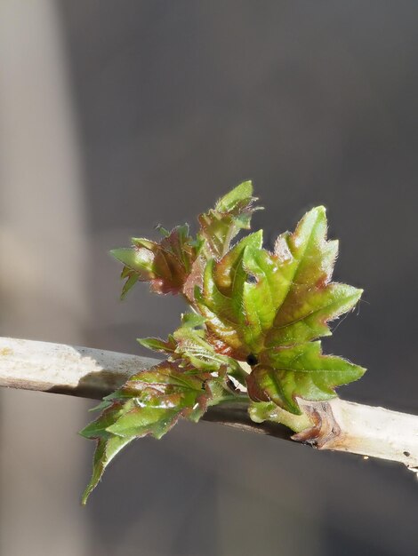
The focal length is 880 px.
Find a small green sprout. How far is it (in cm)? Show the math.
Location: (230, 325)
Endpoints: (84, 501), (326, 226)
Size in the image = sqrt((326 - 84)^2 + (501 - 226)^2) = 366 px
True size: about 4.0 cm
Distance = focal length * true size / size in the image = 880 * 4.0 / 366 = 9.6 cm
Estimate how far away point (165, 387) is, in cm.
9.5
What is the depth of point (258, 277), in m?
0.096
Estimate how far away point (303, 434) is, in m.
0.097
